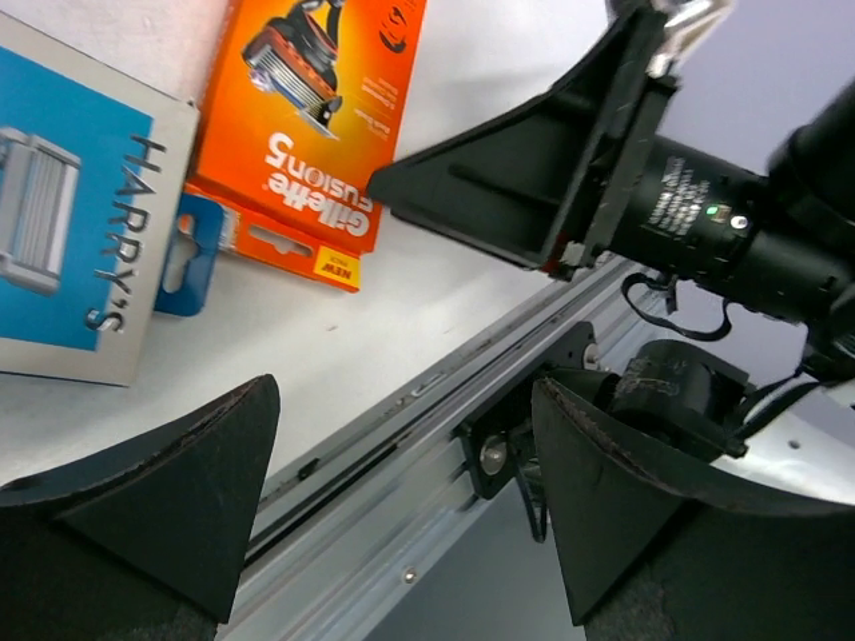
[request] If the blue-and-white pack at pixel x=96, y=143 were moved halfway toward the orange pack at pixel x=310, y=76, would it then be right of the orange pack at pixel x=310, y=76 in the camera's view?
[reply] No.
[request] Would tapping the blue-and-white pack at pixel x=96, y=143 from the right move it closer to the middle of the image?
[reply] No.
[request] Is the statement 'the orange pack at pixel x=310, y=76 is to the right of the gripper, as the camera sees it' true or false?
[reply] False.
